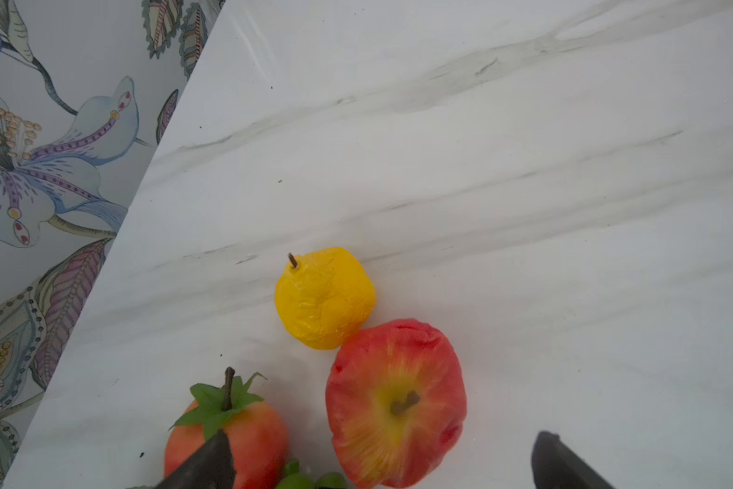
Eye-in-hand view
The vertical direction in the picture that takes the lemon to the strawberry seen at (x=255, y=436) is down.
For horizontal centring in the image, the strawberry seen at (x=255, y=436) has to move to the right.
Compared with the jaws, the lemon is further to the left in the image.
